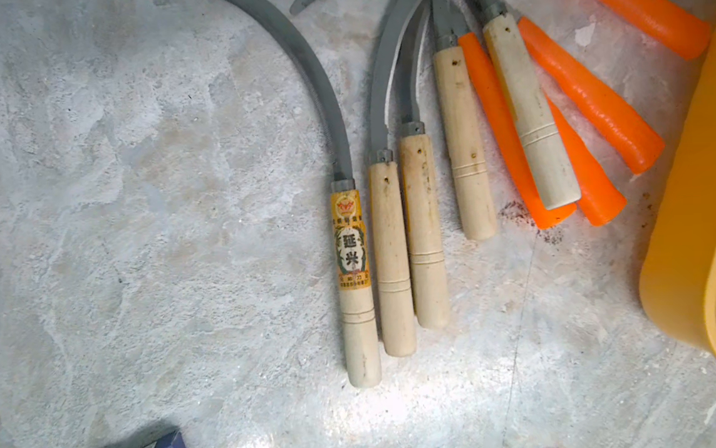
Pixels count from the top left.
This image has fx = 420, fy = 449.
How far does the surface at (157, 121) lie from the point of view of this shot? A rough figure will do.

Its depth is about 11 inches.

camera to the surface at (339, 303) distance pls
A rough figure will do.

That's 12 inches.

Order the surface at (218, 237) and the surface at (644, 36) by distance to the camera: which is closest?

The closer one is the surface at (218, 237).

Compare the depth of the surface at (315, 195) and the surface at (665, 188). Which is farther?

The surface at (665, 188) is deeper.

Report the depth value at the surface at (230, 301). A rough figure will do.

Roughly 11 inches.

